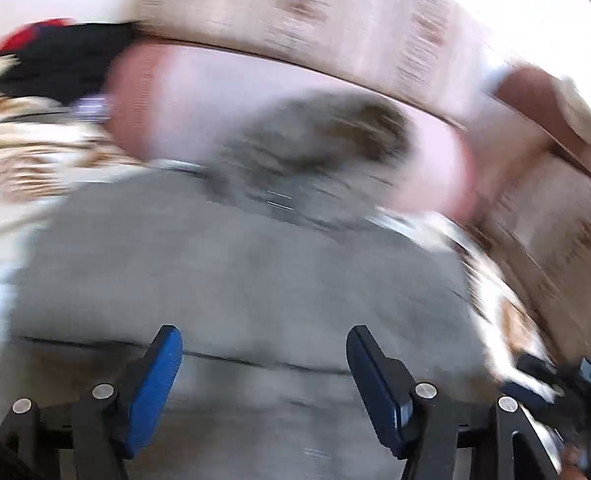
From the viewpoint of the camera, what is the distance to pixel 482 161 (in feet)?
2.234

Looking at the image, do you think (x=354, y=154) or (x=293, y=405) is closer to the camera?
(x=293, y=405)

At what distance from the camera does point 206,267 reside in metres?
0.260

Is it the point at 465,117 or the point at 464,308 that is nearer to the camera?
the point at 464,308

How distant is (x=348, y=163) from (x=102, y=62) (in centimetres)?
51.0

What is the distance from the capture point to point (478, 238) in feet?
2.179

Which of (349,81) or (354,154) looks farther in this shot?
(349,81)

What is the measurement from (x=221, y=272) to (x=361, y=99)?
286 millimetres

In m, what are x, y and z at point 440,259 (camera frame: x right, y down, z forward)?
(0.211, 0.026, 0.401)

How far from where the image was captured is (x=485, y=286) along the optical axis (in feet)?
1.658

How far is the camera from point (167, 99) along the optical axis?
0.418 m

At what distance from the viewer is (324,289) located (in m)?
0.296

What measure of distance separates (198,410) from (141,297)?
0.097 meters

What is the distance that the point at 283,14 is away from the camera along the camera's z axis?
414mm

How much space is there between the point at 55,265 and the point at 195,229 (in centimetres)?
14.3

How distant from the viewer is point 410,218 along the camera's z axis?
613 millimetres

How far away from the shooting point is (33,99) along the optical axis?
340mm

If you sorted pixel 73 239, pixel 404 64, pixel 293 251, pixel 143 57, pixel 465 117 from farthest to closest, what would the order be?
pixel 465 117
pixel 404 64
pixel 143 57
pixel 293 251
pixel 73 239

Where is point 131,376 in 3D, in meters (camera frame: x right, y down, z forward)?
(-0.048, 0.041, 0.074)

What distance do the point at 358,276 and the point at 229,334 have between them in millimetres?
169

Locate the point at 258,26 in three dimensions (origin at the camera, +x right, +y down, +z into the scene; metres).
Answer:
(-0.052, -0.366, 0.419)

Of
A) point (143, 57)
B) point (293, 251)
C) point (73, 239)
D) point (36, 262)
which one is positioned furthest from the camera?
point (143, 57)

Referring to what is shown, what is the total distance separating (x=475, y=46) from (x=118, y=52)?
789 mm
